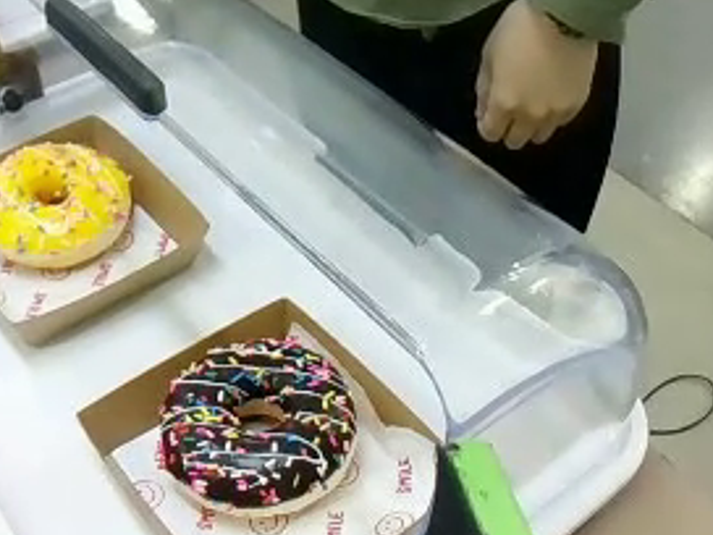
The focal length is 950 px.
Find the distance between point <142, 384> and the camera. About 18.3 in.
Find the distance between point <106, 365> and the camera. About 19.9 in.
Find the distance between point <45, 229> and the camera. About 20.7 in.
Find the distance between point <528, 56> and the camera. About 22.5 in.
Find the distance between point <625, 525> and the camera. About 17.8 in.
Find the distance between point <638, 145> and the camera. About 74.0 in.
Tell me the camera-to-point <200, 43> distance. About 21.4 in.
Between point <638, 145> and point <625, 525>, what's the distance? About 60.5 in.
